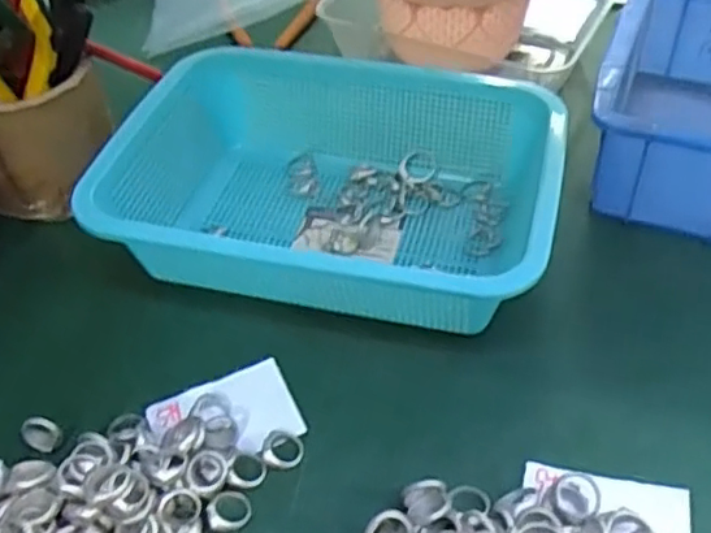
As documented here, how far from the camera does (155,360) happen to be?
44.9cm

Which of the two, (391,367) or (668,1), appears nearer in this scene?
(391,367)

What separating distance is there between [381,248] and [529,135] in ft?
0.400

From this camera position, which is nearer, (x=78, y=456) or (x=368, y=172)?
(x=78, y=456)

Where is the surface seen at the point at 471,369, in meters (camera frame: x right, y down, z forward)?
(0.066, 0.059, 0.430)

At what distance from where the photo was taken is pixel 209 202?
1.680ft

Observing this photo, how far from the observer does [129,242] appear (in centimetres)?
44.8

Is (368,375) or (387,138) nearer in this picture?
(368,375)

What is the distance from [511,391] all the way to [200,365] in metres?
0.181

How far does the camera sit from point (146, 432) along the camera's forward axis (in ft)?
1.301

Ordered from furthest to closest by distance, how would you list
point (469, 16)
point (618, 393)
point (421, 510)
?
1. point (469, 16)
2. point (618, 393)
3. point (421, 510)

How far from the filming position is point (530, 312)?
45.9 cm

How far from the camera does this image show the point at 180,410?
0.413 meters

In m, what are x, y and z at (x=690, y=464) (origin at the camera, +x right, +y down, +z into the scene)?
(0.170, 0.101, 0.376)

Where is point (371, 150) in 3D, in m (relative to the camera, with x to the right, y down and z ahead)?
(0.011, -0.082, 0.535)

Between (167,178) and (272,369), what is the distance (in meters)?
0.145

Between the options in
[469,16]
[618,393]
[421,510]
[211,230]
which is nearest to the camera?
[421,510]

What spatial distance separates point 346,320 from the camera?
1.506 feet

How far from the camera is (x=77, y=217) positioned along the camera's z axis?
42.5cm

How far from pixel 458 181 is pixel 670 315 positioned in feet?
0.540

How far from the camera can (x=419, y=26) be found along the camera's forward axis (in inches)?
22.63

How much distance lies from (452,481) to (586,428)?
3.26 inches

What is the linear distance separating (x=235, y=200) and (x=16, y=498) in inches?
9.37
